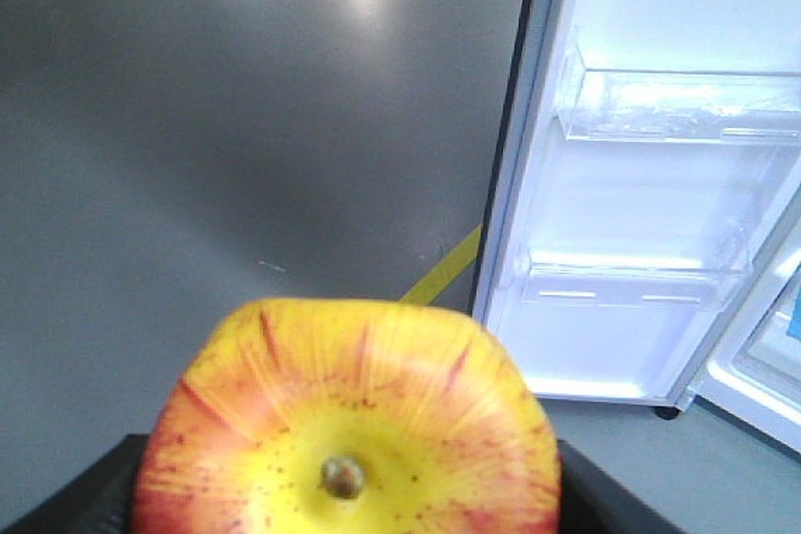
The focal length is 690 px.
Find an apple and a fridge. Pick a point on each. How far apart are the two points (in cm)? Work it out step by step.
Apple: pixel (346, 496), depth ≈ 9.8 cm
Fridge: pixel (640, 278), depth ≈ 93.7 cm
Difference across the image ≈ 40.0 cm
Depth difference = 93.7 − 9.8 = 83.9 cm
Total distance = √(difference across the image² + depth difference²) = √(40.0² + 83.9²) = 92.9 cm
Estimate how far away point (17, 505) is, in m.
1.224
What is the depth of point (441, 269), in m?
1.536
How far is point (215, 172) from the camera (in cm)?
177.2
